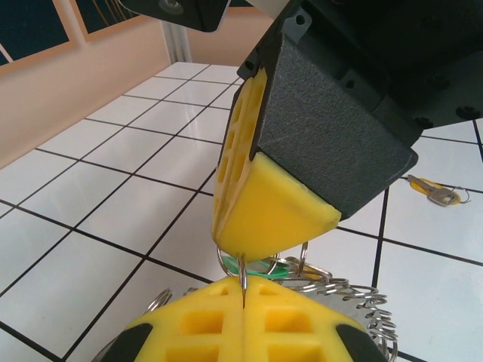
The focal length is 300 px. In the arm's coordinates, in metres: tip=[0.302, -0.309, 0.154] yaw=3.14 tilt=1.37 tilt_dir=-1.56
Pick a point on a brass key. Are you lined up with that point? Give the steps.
Brass key: at (434, 193)
Spot straight below the gripper: below the image
Offset right in the image ~ 0.195 m
Offset up in the image ~ 0.190 m
Image right, in the arm's axes = (cos(yaw), sin(yaw)) = (cos(3.14), sin(3.14)) = (-1.000, 0.002)
Image up, in the arm's axes = (-sin(yaw), cos(yaw)) = (-0.002, -1.000)
Move = offset right * image right + offset up * image up = 0.195 * (-1.000, 0.002) + 0.190 * (-0.002, -1.000) = (-0.195, -0.190) m
Target = tip + move = (0.302, -0.309) + (-0.195, -0.190) = (0.107, -0.499) m
Length of the move = sqrt((-0.195)**2 + (-0.190)**2) = 0.272 m
Lined up (within 0.02 m)? 0.272 >= 0.02, so no
